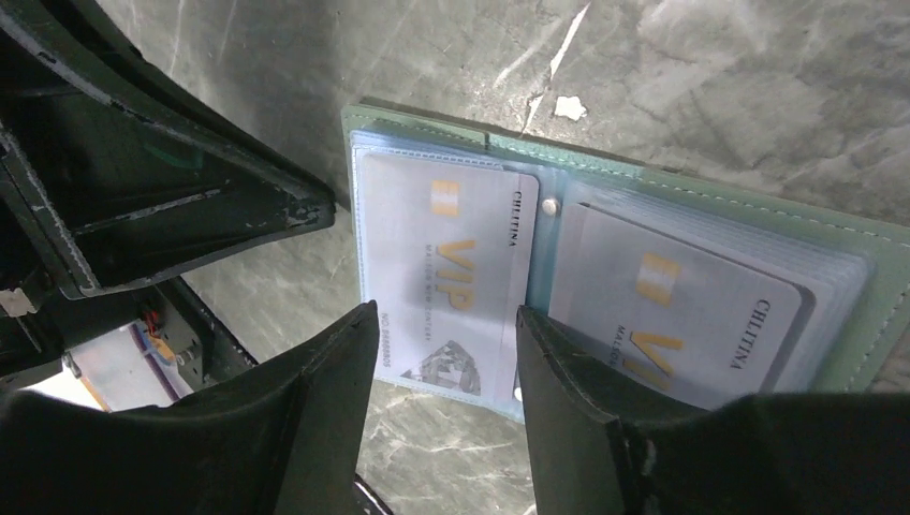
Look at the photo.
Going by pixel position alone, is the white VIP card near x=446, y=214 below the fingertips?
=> No.
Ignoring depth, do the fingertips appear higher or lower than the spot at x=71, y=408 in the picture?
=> In the picture, the fingertips appear higher than the spot at x=71, y=408.
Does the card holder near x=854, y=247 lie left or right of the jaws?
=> Right, I think.
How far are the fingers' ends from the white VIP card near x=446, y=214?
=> It's 32 mm.
